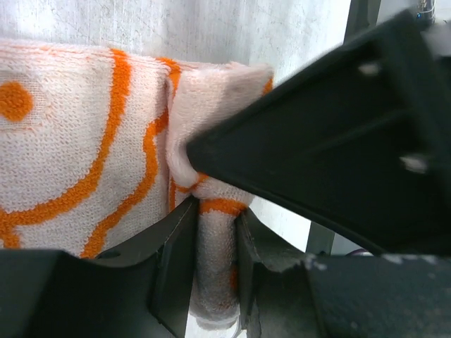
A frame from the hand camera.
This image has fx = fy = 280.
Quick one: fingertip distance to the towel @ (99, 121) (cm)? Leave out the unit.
7.1
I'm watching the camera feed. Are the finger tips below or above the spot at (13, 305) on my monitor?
above
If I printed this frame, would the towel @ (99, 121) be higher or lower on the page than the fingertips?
higher
